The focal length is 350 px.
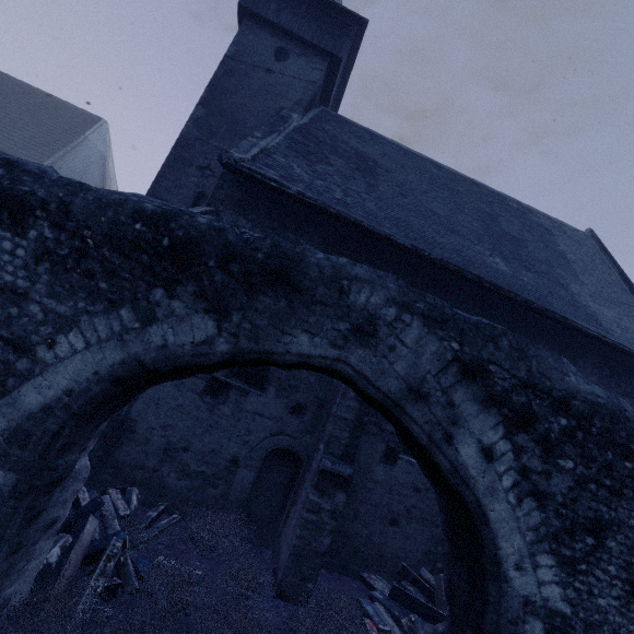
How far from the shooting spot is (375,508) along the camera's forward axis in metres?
7.73

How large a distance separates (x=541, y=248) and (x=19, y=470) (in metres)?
13.8

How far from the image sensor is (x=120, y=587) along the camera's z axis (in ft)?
15.4

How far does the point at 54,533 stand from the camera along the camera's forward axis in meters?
3.85

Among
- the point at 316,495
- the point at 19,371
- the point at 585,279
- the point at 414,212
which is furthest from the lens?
the point at 585,279

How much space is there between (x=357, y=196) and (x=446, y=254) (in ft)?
9.14

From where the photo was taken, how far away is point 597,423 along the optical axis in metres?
3.76

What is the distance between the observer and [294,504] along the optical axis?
6941mm

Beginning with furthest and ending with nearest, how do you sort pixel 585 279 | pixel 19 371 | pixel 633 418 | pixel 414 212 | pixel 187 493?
1. pixel 585 279
2. pixel 414 212
3. pixel 187 493
4. pixel 633 418
5. pixel 19 371

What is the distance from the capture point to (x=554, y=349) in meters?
8.94

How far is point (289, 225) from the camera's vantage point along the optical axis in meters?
8.21

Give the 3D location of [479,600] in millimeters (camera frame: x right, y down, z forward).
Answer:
(1618, 2817, 3526)

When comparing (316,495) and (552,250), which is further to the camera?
(552,250)

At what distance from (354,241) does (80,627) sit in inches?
301

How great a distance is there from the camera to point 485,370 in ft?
12.2

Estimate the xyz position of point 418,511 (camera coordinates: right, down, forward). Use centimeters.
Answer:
(226, 431, 787)

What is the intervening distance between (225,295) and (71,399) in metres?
1.76

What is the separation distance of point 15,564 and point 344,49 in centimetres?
1477

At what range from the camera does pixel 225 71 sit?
11.1 meters

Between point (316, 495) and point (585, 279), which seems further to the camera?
point (585, 279)

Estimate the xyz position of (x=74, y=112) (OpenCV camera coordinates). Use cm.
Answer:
(-1288, -1094, 1855)

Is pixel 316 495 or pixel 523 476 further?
pixel 316 495

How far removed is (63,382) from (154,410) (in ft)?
13.6
